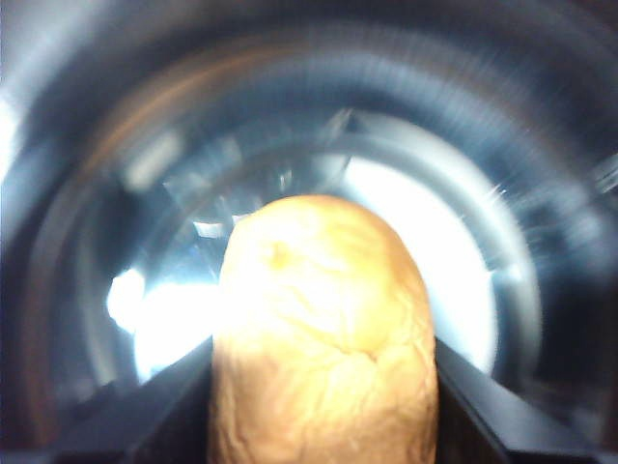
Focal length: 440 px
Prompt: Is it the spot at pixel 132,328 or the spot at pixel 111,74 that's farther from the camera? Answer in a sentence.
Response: Of the spot at pixel 132,328 and the spot at pixel 111,74, the one sitting further away is the spot at pixel 132,328.

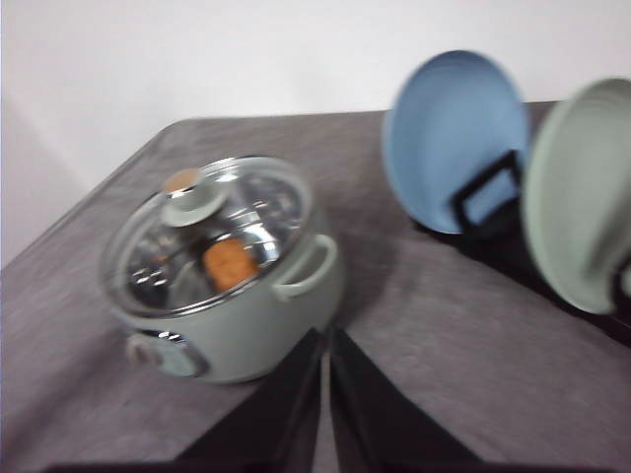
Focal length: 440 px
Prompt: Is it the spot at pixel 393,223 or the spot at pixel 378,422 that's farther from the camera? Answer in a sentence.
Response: Of the spot at pixel 393,223 and the spot at pixel 378,422, the one sitting further away is the spot at pixel 393,223.

